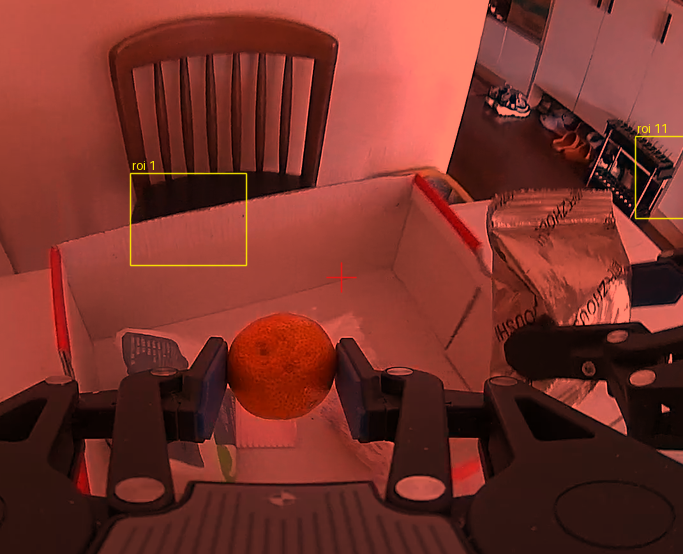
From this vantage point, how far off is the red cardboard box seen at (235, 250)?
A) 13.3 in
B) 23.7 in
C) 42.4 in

A

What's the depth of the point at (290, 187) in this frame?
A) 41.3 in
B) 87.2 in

A

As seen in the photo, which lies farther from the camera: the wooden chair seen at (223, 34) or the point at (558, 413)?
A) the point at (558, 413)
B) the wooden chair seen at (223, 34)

B

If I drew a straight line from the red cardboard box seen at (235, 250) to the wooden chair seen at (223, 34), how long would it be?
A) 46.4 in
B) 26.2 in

B

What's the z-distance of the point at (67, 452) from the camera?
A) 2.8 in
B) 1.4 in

A

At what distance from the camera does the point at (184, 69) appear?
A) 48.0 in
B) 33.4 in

B

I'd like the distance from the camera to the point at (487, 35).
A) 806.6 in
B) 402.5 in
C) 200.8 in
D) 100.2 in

D

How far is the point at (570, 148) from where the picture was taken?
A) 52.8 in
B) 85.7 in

B

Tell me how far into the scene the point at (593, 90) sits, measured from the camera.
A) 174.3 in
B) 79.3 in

B

